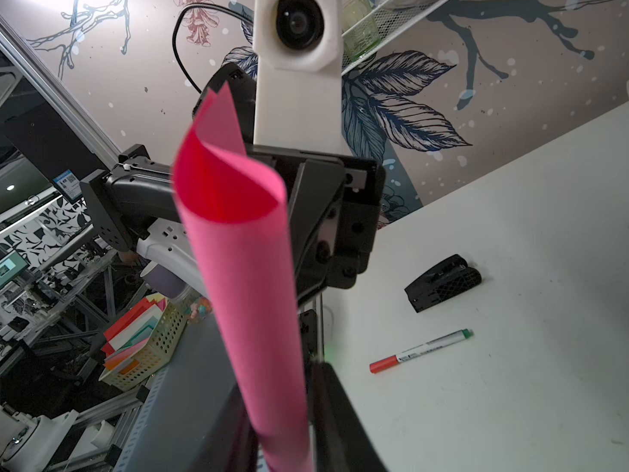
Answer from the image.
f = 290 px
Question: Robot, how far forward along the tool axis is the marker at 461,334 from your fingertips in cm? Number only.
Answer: 21.5

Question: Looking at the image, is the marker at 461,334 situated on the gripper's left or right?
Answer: right

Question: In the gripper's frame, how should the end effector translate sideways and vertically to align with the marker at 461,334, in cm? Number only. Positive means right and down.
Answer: 23.3, 22.1

